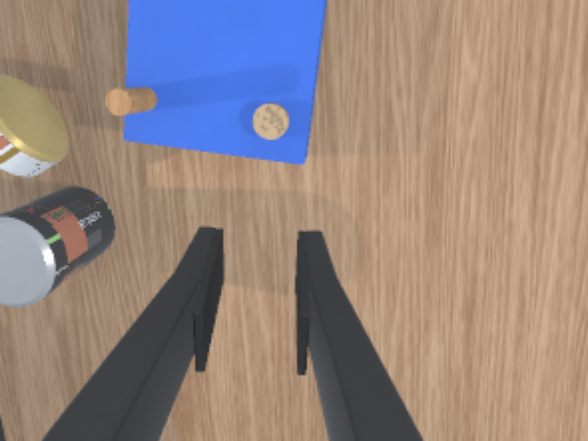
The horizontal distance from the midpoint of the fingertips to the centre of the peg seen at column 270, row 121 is 3.6 centimetres.
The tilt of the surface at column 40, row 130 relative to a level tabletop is 90 degrees.
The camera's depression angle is 72 degrees.
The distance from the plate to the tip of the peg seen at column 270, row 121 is 0.9 centimetres.
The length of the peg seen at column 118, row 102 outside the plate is 5.0 centimetres.
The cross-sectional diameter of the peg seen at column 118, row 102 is 1.9 centimetres.
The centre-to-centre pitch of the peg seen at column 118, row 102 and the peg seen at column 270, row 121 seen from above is 10.5 centimetres.
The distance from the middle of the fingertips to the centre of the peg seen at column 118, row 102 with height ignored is 14.1 centimetres.
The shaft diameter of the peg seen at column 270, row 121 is 2.8 centimetres.
